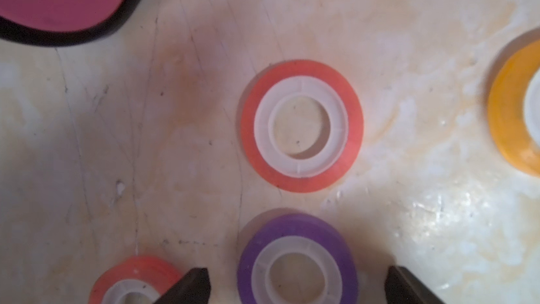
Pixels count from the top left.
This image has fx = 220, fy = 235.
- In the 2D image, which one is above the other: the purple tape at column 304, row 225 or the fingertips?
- The purple tape at column 304, row 225 appears above the fingertips in the 2D image.
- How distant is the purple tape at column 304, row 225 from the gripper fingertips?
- The purple tape at column 304, row 225 sits 2.2 cm from the gripper's fingertips.
